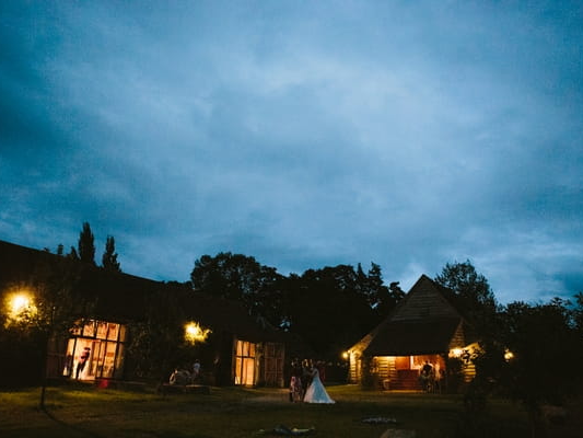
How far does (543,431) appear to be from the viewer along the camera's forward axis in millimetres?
10079

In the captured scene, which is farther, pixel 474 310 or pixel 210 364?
pixel 210 364

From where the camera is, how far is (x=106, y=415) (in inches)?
470

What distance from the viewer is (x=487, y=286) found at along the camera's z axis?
53.1 m

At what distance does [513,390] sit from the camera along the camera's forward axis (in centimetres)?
866

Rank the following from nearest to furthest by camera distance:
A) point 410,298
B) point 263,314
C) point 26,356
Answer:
point 26,356, point 410,298, point 263,314

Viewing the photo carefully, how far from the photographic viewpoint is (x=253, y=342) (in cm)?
3064

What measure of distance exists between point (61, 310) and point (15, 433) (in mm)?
5104

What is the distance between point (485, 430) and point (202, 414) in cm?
778

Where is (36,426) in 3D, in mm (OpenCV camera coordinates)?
(-5481, 4466, 9639)

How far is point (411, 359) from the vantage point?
30.7 m

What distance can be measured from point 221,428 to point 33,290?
741 centimetres

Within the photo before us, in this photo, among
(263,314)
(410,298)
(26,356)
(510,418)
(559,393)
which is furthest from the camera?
(263,314)

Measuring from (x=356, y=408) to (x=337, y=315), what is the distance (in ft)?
141

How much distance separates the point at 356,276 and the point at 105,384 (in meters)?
48.3

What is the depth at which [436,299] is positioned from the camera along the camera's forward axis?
3148 centimetres

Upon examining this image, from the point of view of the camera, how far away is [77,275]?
14.4 metres

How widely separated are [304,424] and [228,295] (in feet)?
162

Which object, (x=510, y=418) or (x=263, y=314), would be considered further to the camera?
(x=263, y=314)

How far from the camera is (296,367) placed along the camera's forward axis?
67.8 feet

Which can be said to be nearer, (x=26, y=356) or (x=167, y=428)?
(x=167, y=428)

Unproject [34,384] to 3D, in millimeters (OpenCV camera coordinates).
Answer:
(-10894, 7040, 18998)

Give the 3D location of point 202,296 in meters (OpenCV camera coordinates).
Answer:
(-6.41, 5.61, 32.33)
